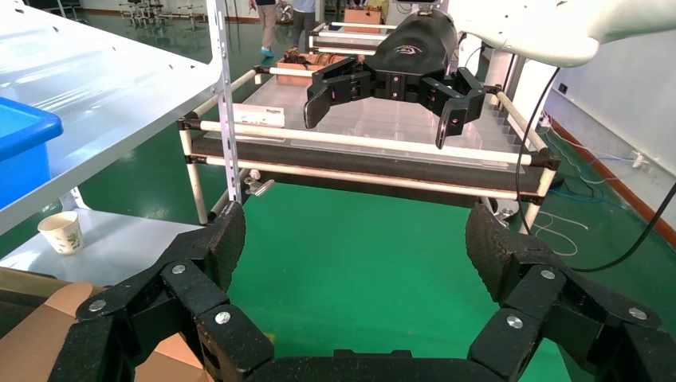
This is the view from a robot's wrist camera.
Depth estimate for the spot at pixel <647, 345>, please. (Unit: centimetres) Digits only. 8.0
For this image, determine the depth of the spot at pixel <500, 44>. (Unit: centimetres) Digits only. 52.4
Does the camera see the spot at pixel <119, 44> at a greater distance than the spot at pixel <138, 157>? No.
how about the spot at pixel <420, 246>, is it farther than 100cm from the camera No.
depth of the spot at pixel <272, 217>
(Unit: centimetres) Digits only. 72.9
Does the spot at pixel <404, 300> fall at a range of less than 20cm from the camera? No.
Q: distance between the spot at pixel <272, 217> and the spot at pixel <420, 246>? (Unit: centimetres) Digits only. 30.9
